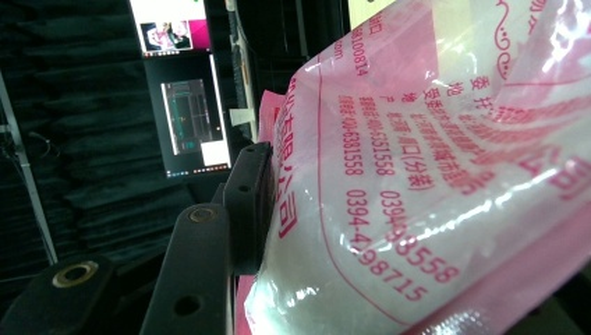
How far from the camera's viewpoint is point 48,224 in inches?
90.47

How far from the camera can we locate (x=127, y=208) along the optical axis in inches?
93.00

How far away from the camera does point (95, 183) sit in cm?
230.0

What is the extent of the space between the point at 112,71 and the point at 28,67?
55.1 centimetres

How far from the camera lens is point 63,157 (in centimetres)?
223.7

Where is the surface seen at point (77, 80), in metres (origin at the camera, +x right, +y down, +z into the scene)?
(-1.561, -0.625, 2.154)

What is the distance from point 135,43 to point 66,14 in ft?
1.859

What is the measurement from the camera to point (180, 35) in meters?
1.985

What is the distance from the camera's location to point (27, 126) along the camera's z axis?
2.168 m

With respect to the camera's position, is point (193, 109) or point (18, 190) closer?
point (193, 109)

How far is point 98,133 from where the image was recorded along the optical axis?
7.346 ft

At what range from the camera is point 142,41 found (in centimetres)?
196.8

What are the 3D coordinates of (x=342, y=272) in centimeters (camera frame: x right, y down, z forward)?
(1.0, 2.2, 6.3)

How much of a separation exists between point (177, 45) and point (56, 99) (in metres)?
1.012

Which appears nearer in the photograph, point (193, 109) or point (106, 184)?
point (193, 109)

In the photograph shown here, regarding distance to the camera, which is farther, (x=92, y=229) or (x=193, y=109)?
(x=92, y=229)

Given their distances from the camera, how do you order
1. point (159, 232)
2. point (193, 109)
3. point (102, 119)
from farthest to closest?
1. point (159, 232)
2. point (102, 119)
3. point (193, 109)

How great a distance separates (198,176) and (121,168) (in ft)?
2.303

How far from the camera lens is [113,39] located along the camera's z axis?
2.131 meters

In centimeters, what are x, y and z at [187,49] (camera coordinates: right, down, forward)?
(-71.1, -78.3, 200.4)

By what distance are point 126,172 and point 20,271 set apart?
1.144 metres

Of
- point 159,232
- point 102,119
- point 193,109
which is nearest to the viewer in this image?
point 193,109

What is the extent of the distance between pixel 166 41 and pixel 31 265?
6.706 feet
